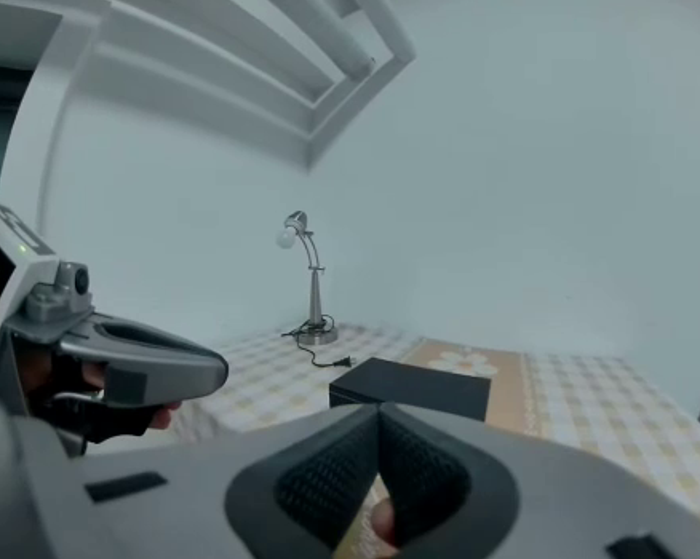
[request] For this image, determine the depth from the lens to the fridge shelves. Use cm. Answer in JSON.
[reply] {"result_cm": null}
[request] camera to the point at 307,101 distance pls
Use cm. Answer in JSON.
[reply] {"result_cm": 104.4}
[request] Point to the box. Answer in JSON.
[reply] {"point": [409, 387]}
